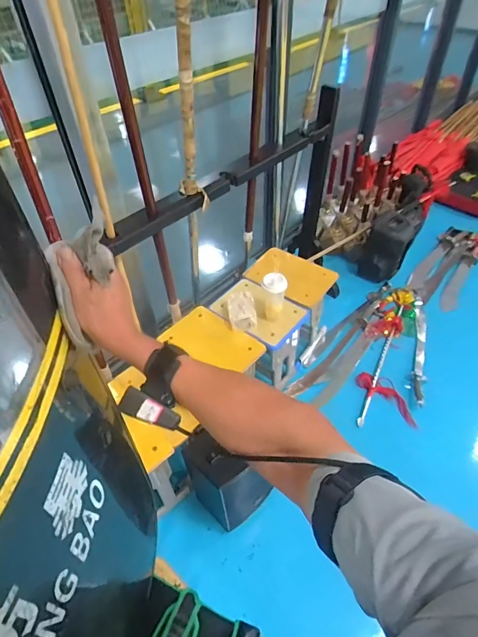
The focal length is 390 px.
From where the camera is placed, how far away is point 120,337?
43.5cm

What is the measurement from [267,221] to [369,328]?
86.5 centimetres

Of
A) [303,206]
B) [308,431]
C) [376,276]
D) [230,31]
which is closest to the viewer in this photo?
[308,431]

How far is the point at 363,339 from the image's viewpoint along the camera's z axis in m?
2.001

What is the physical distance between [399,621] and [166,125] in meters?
1.984

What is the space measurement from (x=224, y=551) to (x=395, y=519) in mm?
1289

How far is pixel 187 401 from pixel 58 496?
0.169 meters

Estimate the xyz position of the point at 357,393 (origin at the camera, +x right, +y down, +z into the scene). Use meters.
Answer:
(0.563, 0.357, 1.831)

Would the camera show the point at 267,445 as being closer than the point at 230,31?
Yes

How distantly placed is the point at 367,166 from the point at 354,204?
313mm

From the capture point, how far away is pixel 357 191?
2.594 meters

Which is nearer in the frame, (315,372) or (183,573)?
(183,573)

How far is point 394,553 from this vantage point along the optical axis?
246 mm

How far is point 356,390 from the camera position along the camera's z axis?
1834 millimetres

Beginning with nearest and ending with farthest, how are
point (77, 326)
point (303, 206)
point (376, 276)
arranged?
point (77, 326)
point (303, 206)
point (376, 276)

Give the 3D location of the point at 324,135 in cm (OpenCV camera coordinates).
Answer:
(39.3, -83.9, 176.5)

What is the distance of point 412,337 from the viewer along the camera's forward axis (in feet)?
6.845

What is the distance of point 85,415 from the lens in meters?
0.729

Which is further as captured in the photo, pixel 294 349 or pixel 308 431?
pixel 294 349

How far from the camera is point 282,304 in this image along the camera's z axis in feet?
4.803

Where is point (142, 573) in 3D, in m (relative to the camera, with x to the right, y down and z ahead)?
(-0.206, 0.545, 0.822)

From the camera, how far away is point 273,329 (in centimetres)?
145.7

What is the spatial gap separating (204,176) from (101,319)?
2268mm
